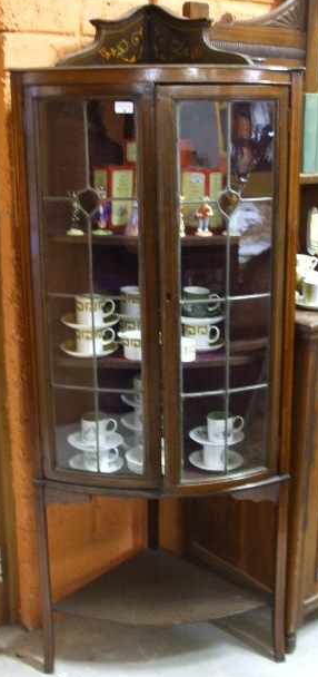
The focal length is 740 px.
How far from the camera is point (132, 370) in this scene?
5.53 feet

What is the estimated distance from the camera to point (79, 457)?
1793 millimetres

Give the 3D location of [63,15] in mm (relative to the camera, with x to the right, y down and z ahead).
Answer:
(-222, -756, 1727)

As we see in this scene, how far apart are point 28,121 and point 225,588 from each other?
1.31 metres

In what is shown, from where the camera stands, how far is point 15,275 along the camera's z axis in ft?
5.92

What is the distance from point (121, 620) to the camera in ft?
6.11

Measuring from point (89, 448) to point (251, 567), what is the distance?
633 mm

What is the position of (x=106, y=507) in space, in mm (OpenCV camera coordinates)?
(-156, 499, 2175)

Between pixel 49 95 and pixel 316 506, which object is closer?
pixel 49 95

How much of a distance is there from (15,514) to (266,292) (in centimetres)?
91

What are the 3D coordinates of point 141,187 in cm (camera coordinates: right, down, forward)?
(-4, -32, 155)

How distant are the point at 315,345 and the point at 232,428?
0.28 metres

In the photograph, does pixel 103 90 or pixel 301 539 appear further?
pixel 301 539

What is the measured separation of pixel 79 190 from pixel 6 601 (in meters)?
1.18

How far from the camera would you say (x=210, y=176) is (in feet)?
5.27

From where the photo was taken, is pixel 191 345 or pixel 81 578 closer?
pixel 191 345

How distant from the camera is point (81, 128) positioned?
5.12 feet

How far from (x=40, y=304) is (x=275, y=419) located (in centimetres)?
62

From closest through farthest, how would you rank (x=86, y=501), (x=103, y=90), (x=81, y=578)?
(x=103, y=90), (x=86, y=501), (x=81, y=578)

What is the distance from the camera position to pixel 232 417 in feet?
5.85

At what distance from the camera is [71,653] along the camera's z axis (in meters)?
1.97

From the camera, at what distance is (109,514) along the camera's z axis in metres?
2.19

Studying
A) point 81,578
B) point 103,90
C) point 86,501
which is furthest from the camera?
point 81,578
